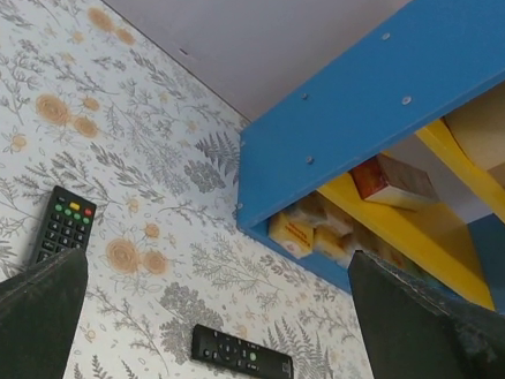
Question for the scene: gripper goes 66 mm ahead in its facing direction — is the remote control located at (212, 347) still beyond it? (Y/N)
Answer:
Y
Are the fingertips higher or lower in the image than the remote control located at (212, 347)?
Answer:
higher
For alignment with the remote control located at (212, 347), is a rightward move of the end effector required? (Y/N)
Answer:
N
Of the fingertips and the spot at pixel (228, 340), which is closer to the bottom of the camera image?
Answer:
the spot at pixel (228, 340)
